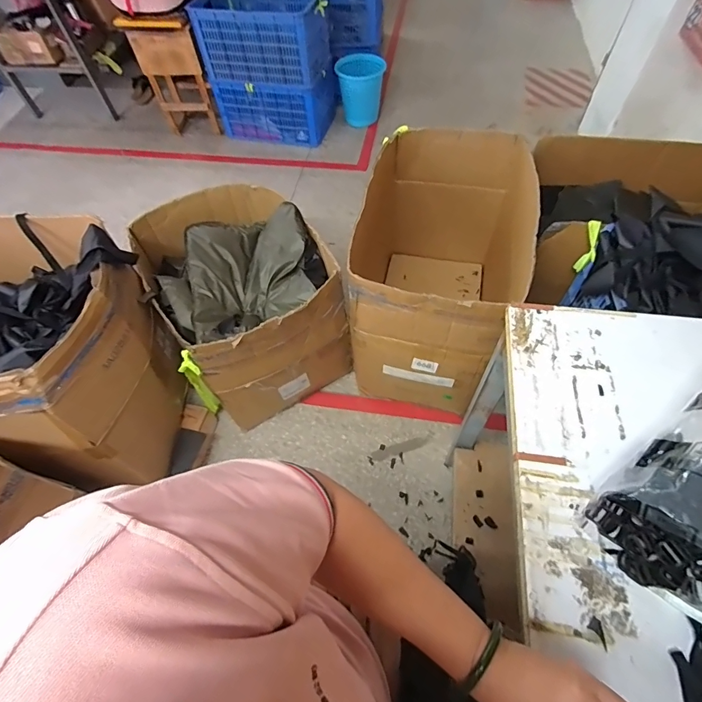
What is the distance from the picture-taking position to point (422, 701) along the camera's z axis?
1.465ft

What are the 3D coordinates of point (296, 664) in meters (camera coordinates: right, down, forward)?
(-0.030, 0.175, 0.220)

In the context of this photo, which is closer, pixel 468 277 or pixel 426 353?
pixel 426 353

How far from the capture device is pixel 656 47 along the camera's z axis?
1.452 m

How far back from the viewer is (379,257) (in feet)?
5.034

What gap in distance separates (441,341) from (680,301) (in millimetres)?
482

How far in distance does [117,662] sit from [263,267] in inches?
40.93

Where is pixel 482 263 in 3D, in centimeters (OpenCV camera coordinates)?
(52.7, -35.1, 157.8)

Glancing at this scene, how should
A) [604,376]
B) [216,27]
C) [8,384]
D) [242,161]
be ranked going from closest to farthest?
[604,376] < [8,384] < [216,27] < [242,161]

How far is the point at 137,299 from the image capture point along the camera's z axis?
98.2cm

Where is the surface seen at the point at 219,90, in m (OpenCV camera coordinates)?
(-0.675, -1.335, 2.021)

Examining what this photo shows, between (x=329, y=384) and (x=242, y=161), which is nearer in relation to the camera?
(x=329, y=384)

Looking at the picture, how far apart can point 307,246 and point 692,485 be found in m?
0.952

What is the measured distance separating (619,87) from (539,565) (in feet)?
6.674

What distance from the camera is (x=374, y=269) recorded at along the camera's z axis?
154.6cm

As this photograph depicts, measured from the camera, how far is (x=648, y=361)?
58.5cm

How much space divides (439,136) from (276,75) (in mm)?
1142

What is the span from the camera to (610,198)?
126.9 cm

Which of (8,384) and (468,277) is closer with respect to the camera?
(8,384)

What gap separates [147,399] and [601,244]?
45.69 inches

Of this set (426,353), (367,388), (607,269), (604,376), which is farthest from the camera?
(367,388)

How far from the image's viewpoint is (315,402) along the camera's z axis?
1.399m

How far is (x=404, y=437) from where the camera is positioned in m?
1.310
